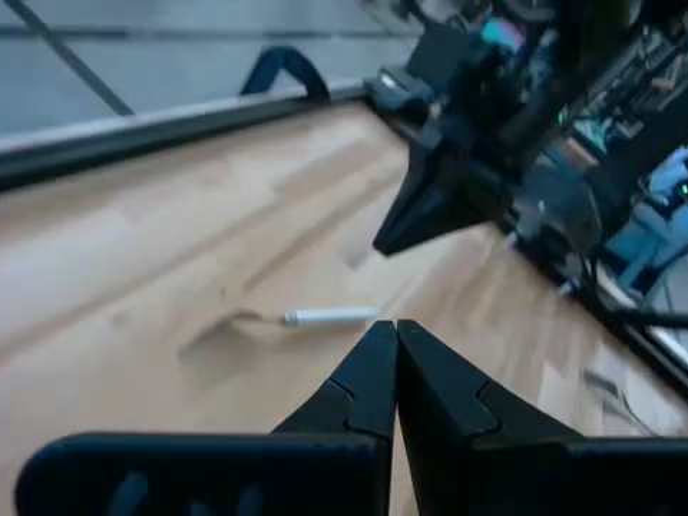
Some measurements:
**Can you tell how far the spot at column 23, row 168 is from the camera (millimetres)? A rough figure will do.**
296

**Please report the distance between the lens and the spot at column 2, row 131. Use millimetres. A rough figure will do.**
1383

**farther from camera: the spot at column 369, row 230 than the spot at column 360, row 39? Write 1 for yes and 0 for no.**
0

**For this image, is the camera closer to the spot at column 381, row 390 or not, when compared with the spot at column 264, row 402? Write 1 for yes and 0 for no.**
1

